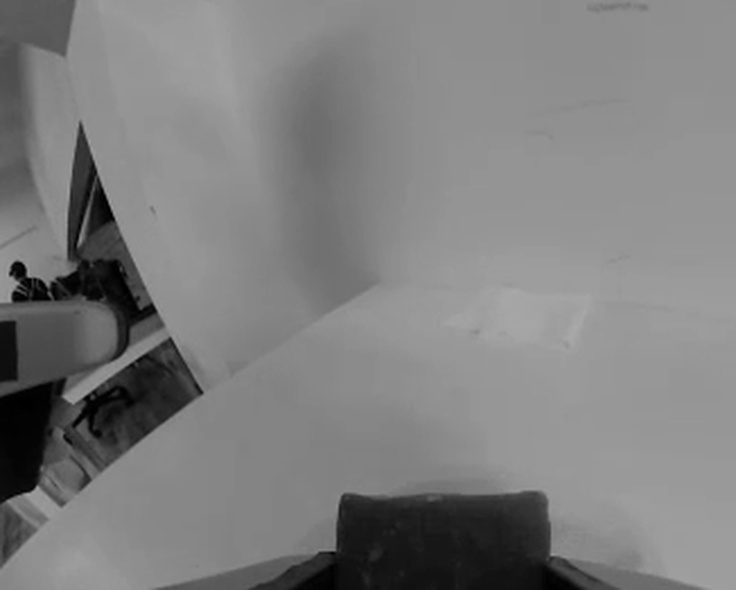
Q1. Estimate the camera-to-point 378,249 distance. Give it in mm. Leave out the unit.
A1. 504

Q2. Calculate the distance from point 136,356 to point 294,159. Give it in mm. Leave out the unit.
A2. 685

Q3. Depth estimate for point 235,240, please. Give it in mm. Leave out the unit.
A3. 616

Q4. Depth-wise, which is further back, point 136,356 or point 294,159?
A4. point 136,356

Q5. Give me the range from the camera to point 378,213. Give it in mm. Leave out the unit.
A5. 475

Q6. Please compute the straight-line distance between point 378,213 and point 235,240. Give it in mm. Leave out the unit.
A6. 280

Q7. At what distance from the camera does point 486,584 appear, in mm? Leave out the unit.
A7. 61

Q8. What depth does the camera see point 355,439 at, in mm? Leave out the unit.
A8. 231

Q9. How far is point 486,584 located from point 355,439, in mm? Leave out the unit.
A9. 176

